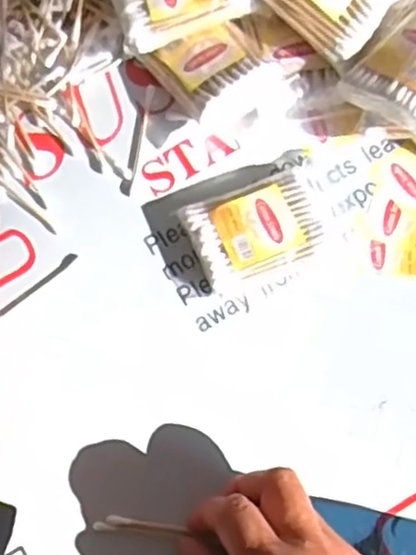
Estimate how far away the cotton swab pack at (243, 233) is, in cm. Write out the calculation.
Edges: (197, 256), (318, 211)
Actual size: about 7.5 cm
Size in the image = sqrt((318 - 197)^2 + (256 - 211)^2) = 129 px
Focal length: about 700 px
Depth = focal length * actual size / size in the image = 700 * 7.5 / 129 = 40.7 cm
